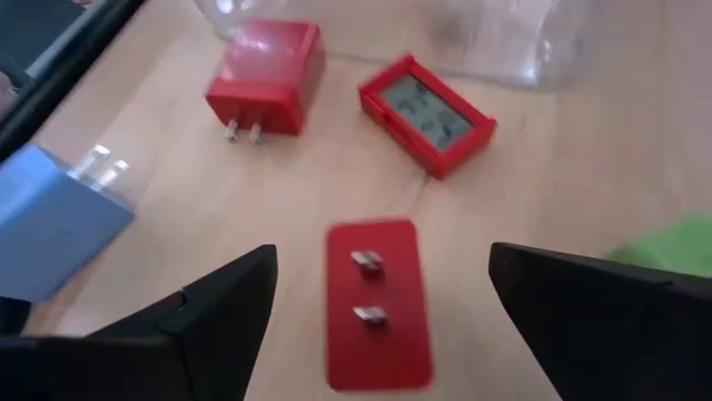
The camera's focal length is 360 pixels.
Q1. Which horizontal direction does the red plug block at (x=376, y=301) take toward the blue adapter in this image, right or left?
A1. left

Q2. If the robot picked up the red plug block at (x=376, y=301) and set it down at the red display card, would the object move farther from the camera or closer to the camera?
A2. farther

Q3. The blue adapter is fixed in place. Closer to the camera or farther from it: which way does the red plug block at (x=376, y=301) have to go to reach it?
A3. farther

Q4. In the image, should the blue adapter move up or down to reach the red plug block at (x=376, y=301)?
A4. down

